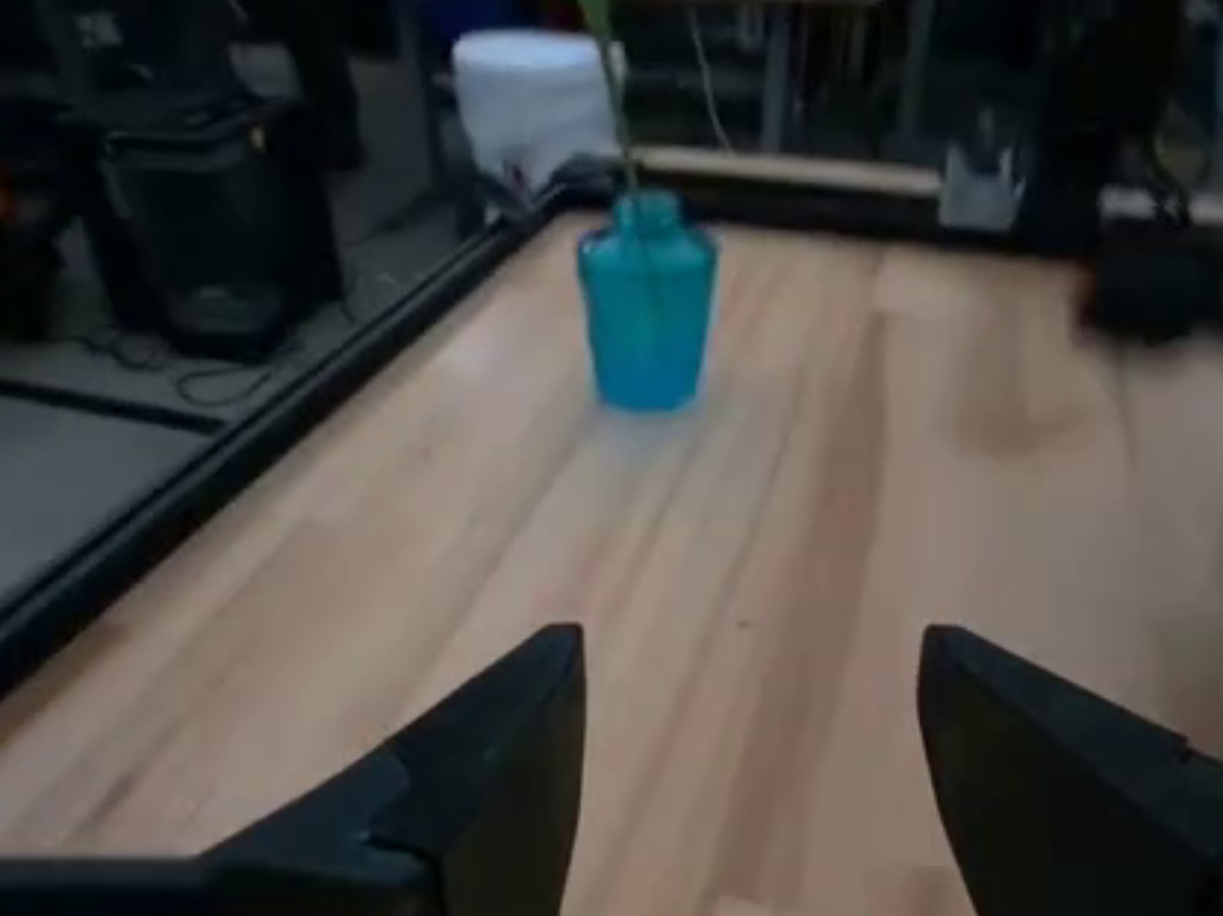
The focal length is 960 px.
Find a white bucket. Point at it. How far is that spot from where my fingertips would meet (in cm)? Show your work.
Where the fingertips would meet: at (766, 676), depth ~ 11.0 cm
White bucket: at (531, 89), depth ~ 230.5 cm
Forward = object depth - fingertip depth = 230.5 - 11.0 = 219.5 cm
Right of the fingertips ~ -36.4 cm
Down from the fingertips ~ -103.7 cm
Straight-line distance = sqrt(forward**2 + right**2 + down**2) = sqrt(219.5**2 + (-36.4)**2 + (-103.7)**2) = 245.5 cm
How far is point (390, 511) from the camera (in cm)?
41.6
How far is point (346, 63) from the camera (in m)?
3.21
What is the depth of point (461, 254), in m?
0.61
